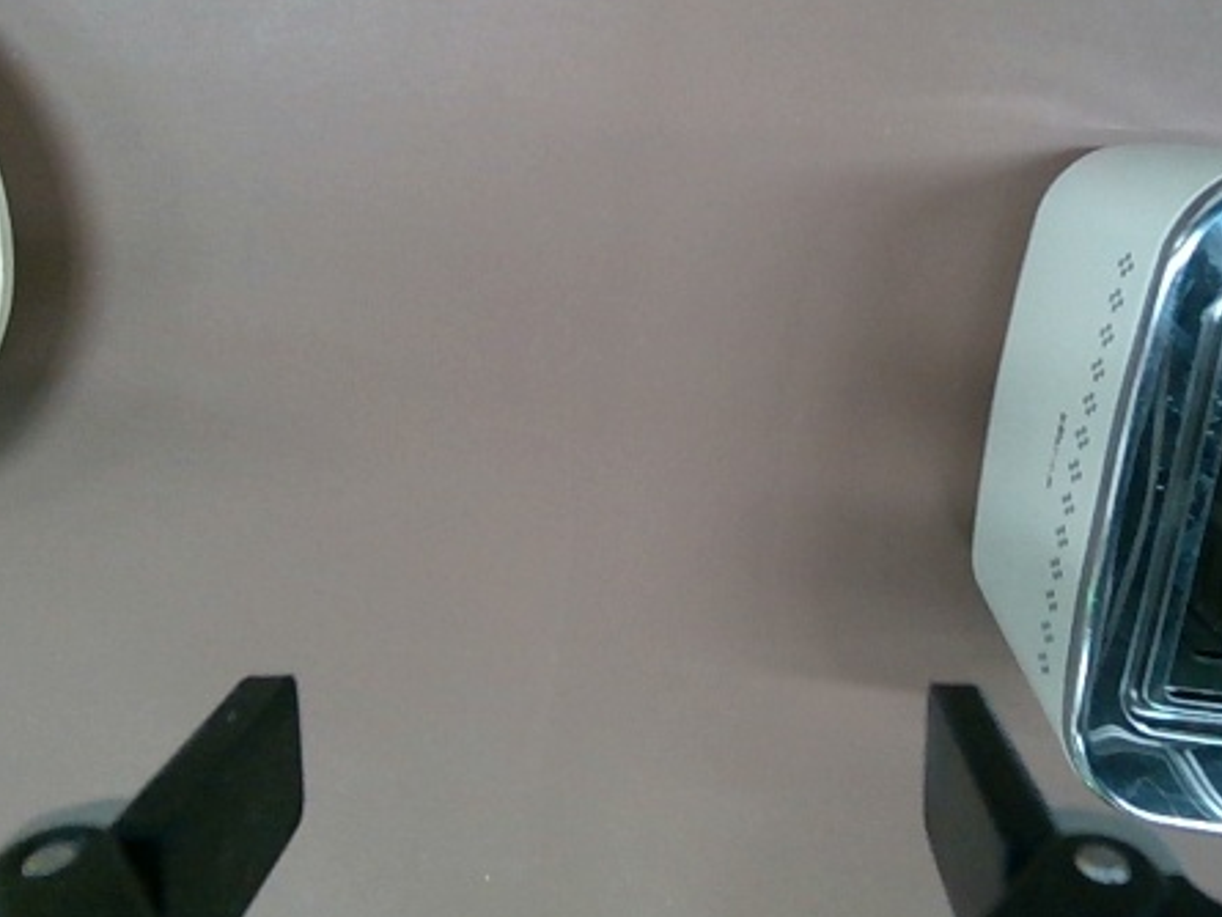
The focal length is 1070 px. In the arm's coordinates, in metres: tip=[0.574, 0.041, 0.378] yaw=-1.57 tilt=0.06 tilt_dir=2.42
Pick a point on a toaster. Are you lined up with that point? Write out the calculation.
Toaster: pixel (1209, 289)
Going straight down, the gripper lands at: (696, 315)
Error right in the image ≈ 0.175 m
Error up in the image ≈ 0.036 m
Image right, in the arm's axes = (cos(yaw), sin(yaw)) = (cos(-1.57), sin(-1.57)) = (0.001, -1.000)
Image up, in the arm's axes = (-sin(yaw), cos(yaw)) = (1.000, 0.001)
Move = error right × image right + error up × image up = 0.175 × (0.001, -1.000) + 0.036 × (1.000, 0.001) = (0.036, -0.175) m
New position = tip + move = (0.574, 0.041) + (0.036, -0.175) = (0.610, -0.134) m
Distance to move = √(0.036² + (-0.175)²) = 0.179 m
Lined up (within 0.02 m)? 0.179 ≥ 0.02, so no
